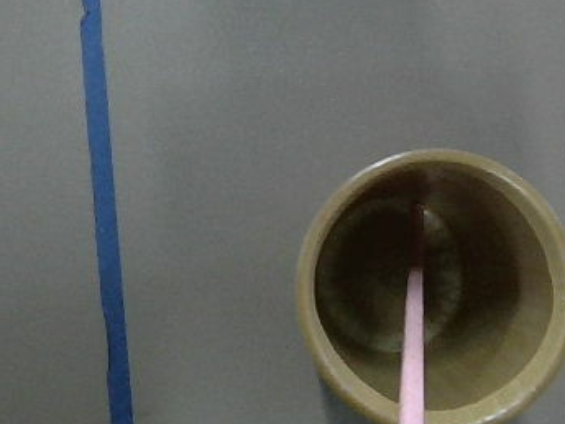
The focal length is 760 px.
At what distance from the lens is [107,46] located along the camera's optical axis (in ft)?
1.16

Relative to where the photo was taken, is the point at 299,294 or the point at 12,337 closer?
the point at 299,294

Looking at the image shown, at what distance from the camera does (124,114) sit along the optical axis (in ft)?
1.15

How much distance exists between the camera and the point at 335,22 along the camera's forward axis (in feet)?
1.15

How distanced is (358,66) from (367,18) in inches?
0.90

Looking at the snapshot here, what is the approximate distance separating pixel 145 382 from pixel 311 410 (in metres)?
0.07

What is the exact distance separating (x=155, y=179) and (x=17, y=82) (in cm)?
7.6

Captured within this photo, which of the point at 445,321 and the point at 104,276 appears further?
the point at 104,276

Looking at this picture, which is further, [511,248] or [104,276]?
[104,276]

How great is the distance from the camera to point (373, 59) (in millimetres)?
349

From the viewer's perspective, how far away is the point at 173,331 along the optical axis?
13.68 inches

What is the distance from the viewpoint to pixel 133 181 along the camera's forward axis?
35.0 cm

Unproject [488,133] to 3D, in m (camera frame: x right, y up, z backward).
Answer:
(0.096, 0.036, -0.347)

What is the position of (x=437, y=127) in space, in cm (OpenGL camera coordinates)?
(7.2, 3.9, -34.8)

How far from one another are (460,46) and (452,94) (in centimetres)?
2.3

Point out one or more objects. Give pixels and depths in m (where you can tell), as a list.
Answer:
- pink chopstick [413, 403]
- brown cup [437, 293]: 0.330 m

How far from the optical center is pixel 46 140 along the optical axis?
0.35 m

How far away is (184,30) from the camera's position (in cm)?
35.2
